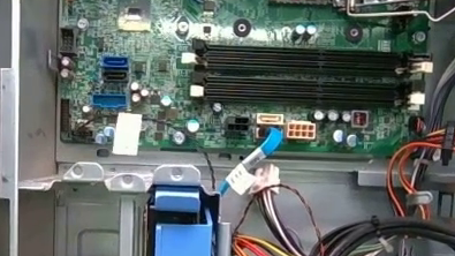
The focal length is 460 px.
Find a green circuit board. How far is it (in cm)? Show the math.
Location: (141, 9)
Edges: (61, 28), (427, 34)
Apparent span = √((427 − 61)² + (34 − 28)²) = 366 px
Actual span ≈ 24.2 cm
Distance from the camera = focal length × actual span / apparent span = 460 × 24.2 / 366 = 30.4 cm
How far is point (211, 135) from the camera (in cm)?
30.5
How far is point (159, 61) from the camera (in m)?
0.301
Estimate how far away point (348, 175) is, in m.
0.318
